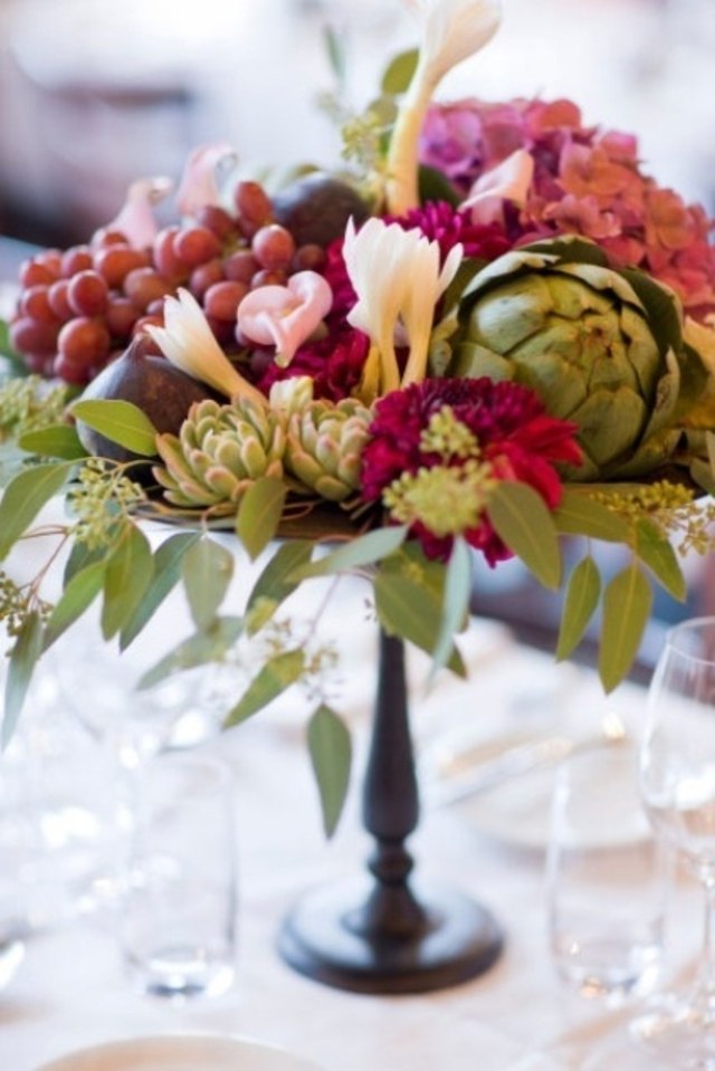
Operator: Which of these two is the bigger thing: the glass tumbler at pixel <604, 878>, the stand base?
Robot: The glass tumbler
Operator: What's the 3D distance the dark red chrysanthemum at pixel <494, 433> to the glass tumbler at pixel <604, 878>? Round it.
Robot: Around 0.4 m
Operator: I'm wondering whether the black pedestal stand is less wide than 0.2 m. True or false?
Robot: True
